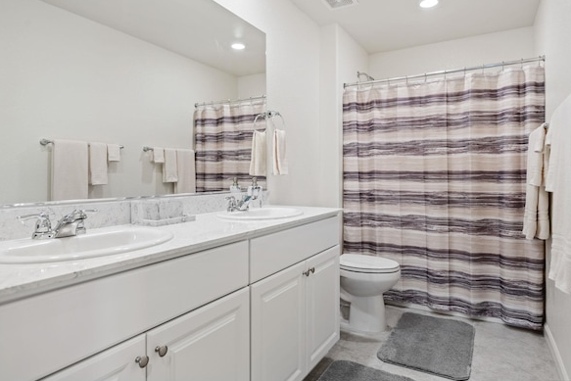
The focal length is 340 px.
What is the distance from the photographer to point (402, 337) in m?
2.26

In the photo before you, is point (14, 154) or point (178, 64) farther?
point (178, 64)

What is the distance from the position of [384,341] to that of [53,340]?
6.45 feet

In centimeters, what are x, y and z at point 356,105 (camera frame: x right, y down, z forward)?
(60, -71, 285)

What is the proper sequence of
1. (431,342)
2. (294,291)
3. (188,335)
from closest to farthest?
1. (188,335)
2. (294,291)
3. (431,342)

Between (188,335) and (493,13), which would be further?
(493,13)

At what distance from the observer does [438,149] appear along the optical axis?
8.52ft

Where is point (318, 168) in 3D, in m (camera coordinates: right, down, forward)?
(0.28, -0.18, 2.85)

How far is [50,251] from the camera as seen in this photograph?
1089mm

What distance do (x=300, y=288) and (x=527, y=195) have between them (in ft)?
4.86

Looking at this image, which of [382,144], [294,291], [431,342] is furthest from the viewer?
[382,144]

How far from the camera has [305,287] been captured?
1.70m

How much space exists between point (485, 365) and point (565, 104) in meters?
1.48

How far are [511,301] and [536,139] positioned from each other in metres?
1.17

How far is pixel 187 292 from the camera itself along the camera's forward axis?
42.1 inches

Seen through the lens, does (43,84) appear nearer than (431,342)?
Yes

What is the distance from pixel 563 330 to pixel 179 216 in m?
2.01

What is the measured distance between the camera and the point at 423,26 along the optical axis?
2812mm

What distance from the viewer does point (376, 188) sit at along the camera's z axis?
2.81 m

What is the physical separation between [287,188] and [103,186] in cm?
136

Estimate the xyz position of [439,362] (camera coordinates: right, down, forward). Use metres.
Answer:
(0.88, 0.98, 1.94)

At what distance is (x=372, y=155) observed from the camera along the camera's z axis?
283cm

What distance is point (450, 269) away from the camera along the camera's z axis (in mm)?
2607
